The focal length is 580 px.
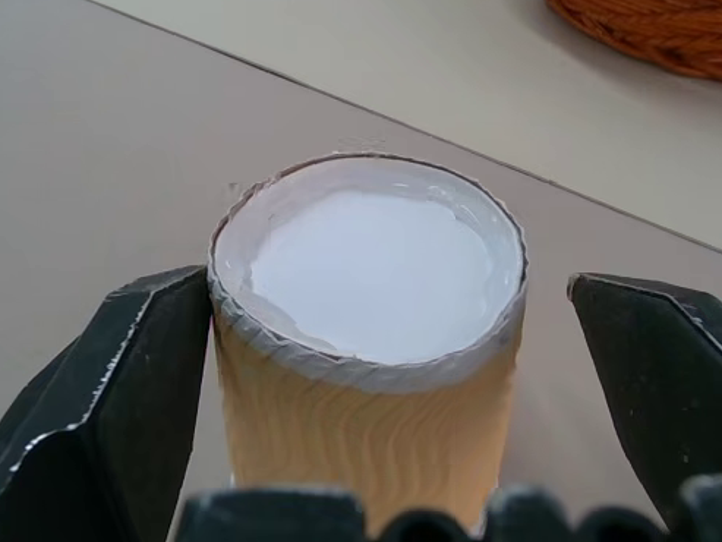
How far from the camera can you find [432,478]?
0.297ft

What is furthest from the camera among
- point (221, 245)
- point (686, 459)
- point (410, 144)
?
point (410, 144)

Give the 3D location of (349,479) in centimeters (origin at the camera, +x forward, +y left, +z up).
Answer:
(9.1, 0.2, -3.2)

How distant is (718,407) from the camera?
0.07m

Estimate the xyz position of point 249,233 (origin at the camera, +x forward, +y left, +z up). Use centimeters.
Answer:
(10.5, 2.0, 0.7)

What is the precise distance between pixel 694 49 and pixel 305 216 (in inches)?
10.60

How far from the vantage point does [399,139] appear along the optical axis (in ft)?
0.85

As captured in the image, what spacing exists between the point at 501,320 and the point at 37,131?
0.25 meters

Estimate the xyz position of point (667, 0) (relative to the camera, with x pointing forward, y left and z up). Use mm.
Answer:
(267, -143, 127)

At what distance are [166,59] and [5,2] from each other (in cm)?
14.2

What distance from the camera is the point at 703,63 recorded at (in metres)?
0.30

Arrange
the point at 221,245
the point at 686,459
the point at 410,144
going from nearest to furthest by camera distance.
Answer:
the point at 686,459
the point at 221,245
the point at 410,144

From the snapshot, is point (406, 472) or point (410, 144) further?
point (410, 144)

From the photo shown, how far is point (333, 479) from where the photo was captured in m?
0.09

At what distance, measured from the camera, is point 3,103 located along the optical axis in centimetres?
27.4

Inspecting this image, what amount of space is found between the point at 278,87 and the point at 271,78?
10 mm

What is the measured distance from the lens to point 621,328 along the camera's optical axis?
91mm

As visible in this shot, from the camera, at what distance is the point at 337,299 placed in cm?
9.1

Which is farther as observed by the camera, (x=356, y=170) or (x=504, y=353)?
(x=356, y=170)

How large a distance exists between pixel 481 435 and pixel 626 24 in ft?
0.93

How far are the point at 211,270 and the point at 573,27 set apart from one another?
328 millimetres

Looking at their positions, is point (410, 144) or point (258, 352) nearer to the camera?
point (258, 352)

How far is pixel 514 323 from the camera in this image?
90 millimetres
